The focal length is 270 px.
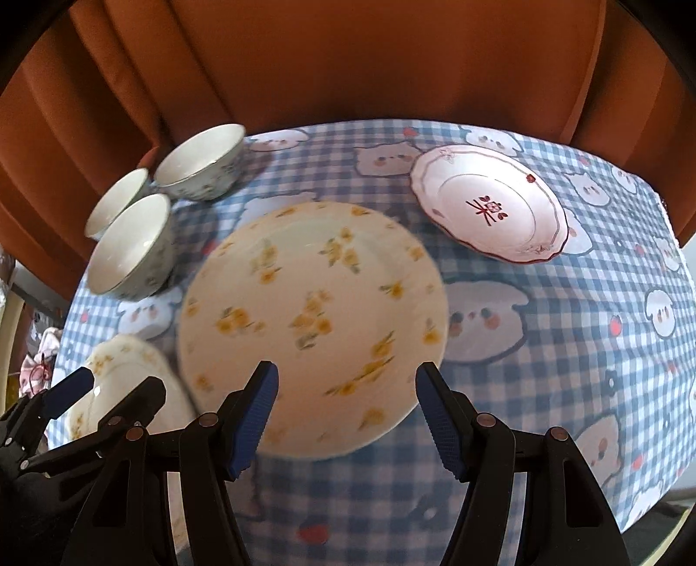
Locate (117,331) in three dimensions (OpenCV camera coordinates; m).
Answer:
(-0.272, 0.039, 0.232)

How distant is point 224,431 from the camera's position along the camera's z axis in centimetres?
6.8

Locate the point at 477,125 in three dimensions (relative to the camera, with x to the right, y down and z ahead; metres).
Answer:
(0.218, -0.286, 0.336)

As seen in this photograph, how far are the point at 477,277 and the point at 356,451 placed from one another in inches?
6.95

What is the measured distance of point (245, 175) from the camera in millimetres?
322

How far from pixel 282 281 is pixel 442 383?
167mm

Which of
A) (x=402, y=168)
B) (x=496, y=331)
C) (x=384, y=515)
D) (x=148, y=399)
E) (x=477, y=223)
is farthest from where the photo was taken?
(x=402, y=168)

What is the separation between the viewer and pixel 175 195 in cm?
25.4

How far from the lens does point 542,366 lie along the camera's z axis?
176mm

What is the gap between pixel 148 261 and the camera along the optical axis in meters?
0.184

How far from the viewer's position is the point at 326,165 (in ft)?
1.023

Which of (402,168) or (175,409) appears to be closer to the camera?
(175,409)

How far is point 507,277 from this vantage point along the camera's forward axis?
0.217 meters

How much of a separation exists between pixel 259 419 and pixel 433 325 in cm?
12.3

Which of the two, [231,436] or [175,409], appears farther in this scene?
[175,409]

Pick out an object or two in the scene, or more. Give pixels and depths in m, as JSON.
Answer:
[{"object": "round yellow-flowered plate", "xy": [313, 322], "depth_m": 0.208}, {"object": "red-trimmed plate", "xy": [490, 205], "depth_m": 0.249}]

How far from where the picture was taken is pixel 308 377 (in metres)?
0.187

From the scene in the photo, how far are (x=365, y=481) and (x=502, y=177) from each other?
0.340 metres
